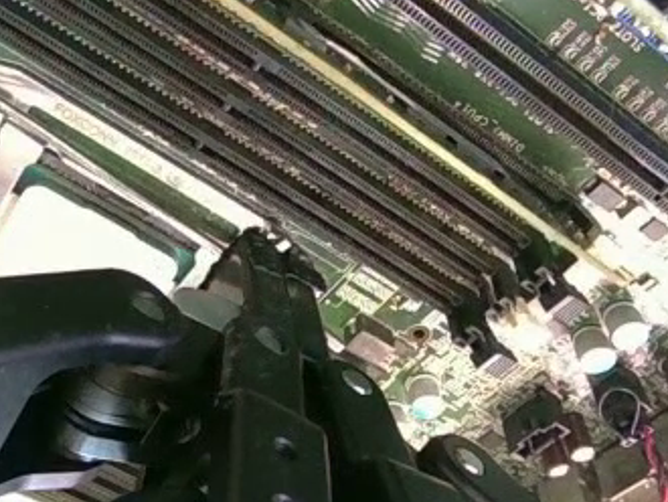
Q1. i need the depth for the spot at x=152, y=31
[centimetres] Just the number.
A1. 15.5

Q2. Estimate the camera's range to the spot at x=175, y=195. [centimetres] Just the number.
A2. 17.5

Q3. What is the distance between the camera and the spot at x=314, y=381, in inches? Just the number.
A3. 4.8

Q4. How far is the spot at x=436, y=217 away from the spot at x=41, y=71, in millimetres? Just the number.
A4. 89

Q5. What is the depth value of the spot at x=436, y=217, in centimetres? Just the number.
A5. 18.2

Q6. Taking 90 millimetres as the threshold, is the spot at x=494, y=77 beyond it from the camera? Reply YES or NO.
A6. YES.

